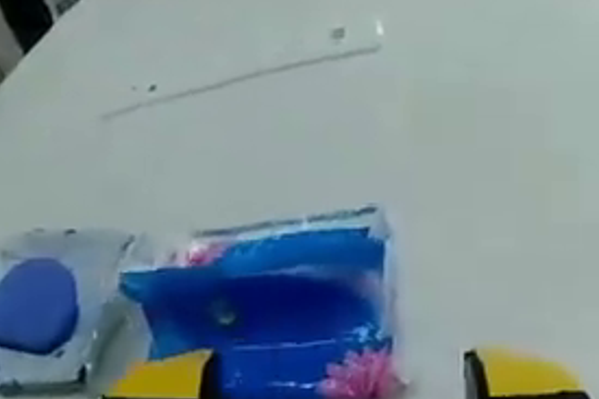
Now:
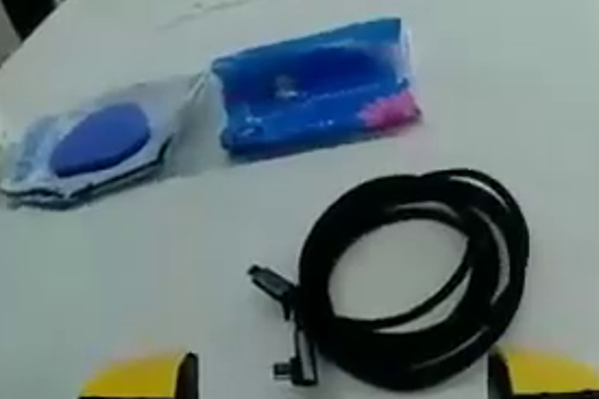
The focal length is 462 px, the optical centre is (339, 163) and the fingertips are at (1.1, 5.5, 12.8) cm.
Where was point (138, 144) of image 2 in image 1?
[65, 332]
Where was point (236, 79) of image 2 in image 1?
[158, 299]
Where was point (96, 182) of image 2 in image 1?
[24, 375]
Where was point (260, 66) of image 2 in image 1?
[188, 288]
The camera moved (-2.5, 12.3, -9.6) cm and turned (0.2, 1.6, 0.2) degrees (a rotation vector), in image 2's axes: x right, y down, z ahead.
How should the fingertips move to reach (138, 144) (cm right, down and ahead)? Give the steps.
Match in image 1: (65, 332)
Lens distortion: too large to triangulate
Estimated depth ≈ 32.8 cm
Right of the camera ≈ -15.3 cm
Down from the camera ≈ -1.4 cm
Offset = (right, down, depth) - fingertips = (-15.3, -1.4, 32.8) - (1.1, 5.5, 12.8) = (-16.4, -6.9, 20.0) cm
Would the fingertips close on that exact spot? no
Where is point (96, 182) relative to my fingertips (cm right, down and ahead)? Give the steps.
Match in image 1: (24, 375)
Lens distortion: too large to triangulate
Estimated depth ≈ 31.0 cm
Right of the camera ≈ -18.1 cm
Down from the camera ≈ 1.4 cm
Offset = (right, down, depth) - fingertips = (-18.1, 1.4, 31.0) - (1.1, 5.5, 12.8) = (-19.2, -4.1, 18.2) cm
Would the fingertips close on that exact spot? no
